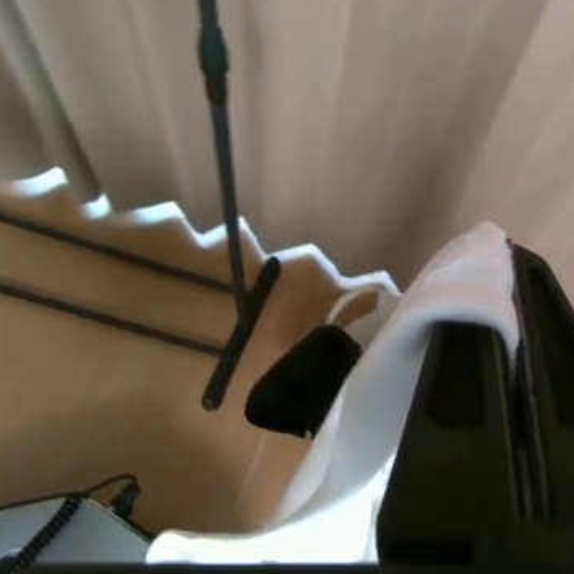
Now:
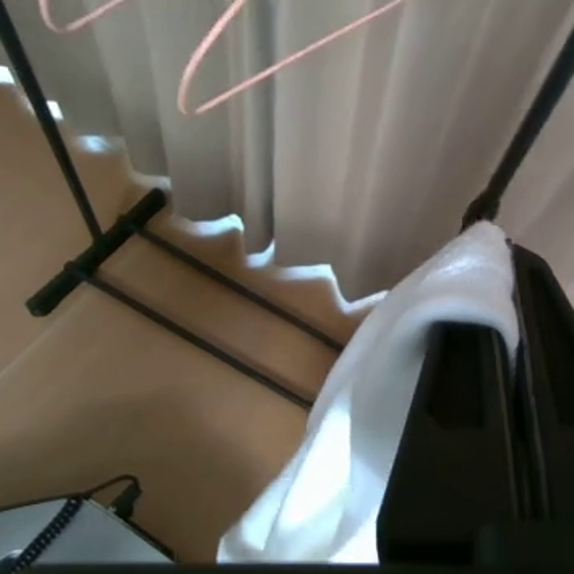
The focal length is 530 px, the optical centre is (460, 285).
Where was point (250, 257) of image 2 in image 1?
[86, 208]
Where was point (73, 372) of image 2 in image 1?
out of view
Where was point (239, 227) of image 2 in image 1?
[67, 182]
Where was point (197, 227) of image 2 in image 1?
[18, 189]
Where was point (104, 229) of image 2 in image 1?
out of view
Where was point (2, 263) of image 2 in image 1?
out of view
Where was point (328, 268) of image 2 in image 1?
[173, 205]
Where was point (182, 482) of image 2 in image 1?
[52, 436]
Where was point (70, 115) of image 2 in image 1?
out of view
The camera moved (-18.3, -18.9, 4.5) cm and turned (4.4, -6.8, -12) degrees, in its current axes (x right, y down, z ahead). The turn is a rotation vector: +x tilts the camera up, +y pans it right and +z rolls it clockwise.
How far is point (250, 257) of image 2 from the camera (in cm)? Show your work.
Same point in image 1: (86, 208)
Lens distortion: too large to triangulate
Estimated depth ≈ 140.1 cm
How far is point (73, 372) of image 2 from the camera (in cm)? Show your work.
Same point in image 1: out of view, so can't triangulate
Estimated depth ≈ 114.8 cm
